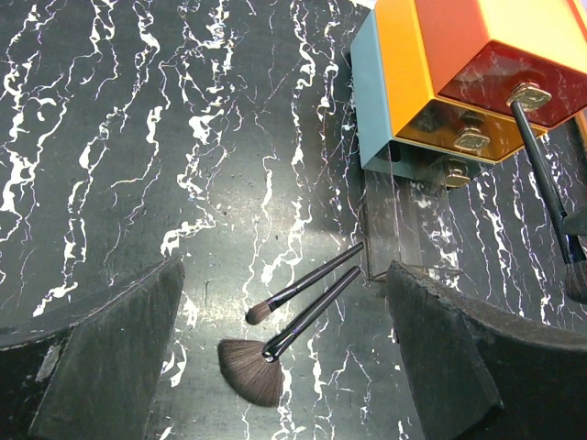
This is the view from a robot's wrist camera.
Input: With only leftward moves allowed in the camera's view, which of the black brush near (x=266, y=307) or the small brush near (x=573, y=256) should be moved to close the gap between them?
Output: The small brush
Input: From the camera's view, would pushing the black brush near (x=266, y=307) on its left side make it slide toward the small brush near (x=573, y=256)?
Output: Yes
